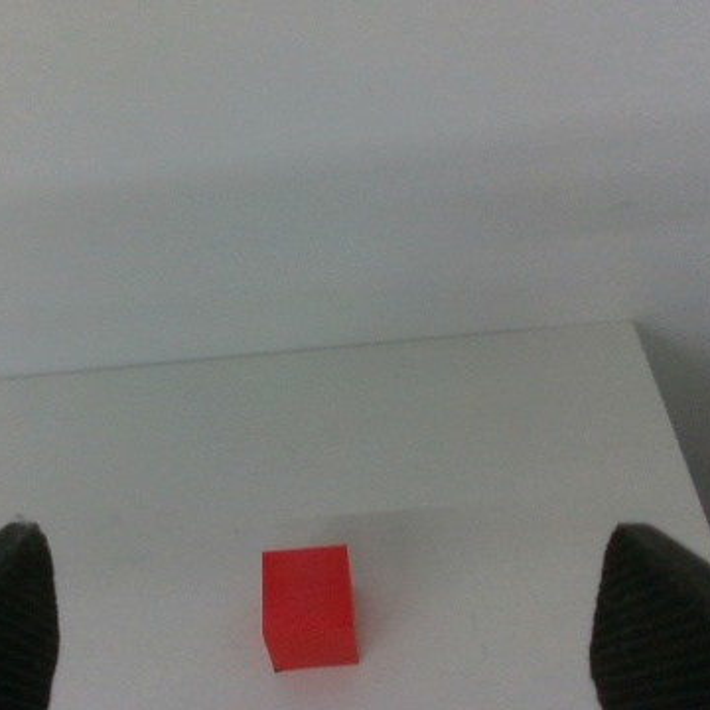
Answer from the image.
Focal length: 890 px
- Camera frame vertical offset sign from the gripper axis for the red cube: down
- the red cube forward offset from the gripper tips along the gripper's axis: 31.6 centimetres
